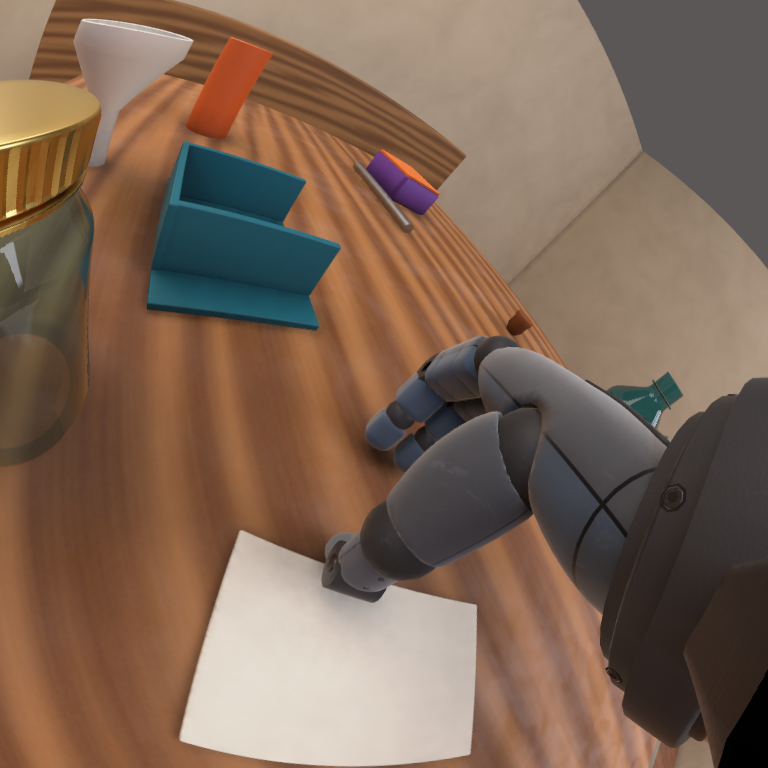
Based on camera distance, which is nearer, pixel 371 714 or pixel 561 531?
pixel 561 531

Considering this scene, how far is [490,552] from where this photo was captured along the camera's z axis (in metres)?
0.178

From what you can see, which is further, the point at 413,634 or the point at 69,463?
the point at 413,634

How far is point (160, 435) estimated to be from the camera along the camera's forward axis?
0.111 meters

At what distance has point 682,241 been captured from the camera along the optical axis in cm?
190.1

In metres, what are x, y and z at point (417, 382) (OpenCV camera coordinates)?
(0.015, -0.001, 0.151)

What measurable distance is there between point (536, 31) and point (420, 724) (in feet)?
8.015

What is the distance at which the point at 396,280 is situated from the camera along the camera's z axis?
323mm

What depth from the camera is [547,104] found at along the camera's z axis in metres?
1.534

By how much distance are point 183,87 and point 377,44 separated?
127.1cm

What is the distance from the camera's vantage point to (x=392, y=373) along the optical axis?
0.225 m

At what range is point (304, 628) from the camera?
97mm

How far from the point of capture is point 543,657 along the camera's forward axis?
146 millimetres

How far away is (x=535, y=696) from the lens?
0.124 metres

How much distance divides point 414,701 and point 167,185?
0.323 m

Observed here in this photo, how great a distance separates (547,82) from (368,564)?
250.9 cm

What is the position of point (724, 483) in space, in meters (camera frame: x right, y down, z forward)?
(0.039, 0.011, 0.025)

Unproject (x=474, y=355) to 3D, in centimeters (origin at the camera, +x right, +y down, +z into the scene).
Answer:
(3.2, -1.0, 11.9)

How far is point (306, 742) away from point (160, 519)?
0.091 meters

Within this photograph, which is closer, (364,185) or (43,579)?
(43,579)

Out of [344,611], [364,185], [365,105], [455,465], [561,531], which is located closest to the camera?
[561,531]

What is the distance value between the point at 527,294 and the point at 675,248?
1481mm

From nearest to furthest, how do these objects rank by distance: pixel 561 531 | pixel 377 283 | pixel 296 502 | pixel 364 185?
pixel 561 531
pixel 296 502
pixel 377 283
pixel 364 185
